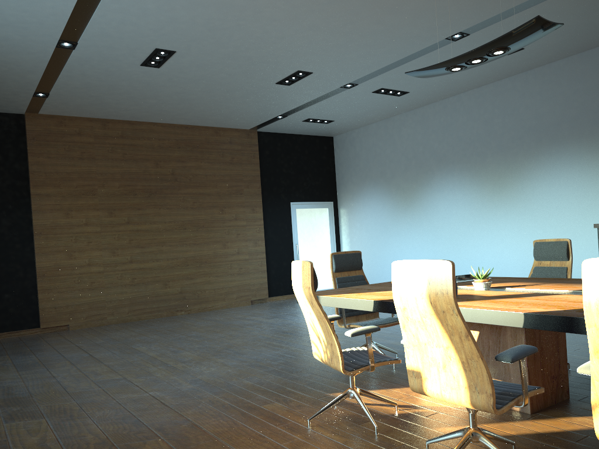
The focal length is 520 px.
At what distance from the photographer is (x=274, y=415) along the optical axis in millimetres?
3777

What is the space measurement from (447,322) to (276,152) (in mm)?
9438

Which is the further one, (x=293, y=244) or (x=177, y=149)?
(x=293, y=244)

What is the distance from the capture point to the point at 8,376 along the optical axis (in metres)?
5.66

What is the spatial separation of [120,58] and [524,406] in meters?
6.13

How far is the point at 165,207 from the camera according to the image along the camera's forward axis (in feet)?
32.6

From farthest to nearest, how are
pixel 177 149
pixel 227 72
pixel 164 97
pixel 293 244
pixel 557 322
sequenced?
pixel 293 244
pixel 177 149
pixel 164 97
pixel 227 72
pixel 557 322

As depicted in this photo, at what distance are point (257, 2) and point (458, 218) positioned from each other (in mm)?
5718

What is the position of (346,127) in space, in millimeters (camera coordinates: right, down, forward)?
(1028, -2669, 11453)

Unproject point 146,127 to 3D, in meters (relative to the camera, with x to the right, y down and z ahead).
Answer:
(-2.89, -2.29, 9.77)

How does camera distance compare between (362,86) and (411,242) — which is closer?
(362,86)

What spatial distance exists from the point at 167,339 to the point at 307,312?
4246 mm

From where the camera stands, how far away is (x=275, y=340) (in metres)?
6.71

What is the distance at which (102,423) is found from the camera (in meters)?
3.85

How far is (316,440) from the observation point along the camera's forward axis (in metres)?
3.25

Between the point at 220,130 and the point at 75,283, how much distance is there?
411cm

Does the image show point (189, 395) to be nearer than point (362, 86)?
Yes

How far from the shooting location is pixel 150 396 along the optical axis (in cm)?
448

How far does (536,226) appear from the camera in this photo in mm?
8213

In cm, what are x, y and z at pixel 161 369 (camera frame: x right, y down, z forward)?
(-146, 128, 551)

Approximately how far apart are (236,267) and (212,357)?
4881 millimetres

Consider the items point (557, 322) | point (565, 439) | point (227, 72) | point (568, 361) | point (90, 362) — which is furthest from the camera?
point (227, 72)

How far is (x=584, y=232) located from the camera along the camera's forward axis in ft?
24.9
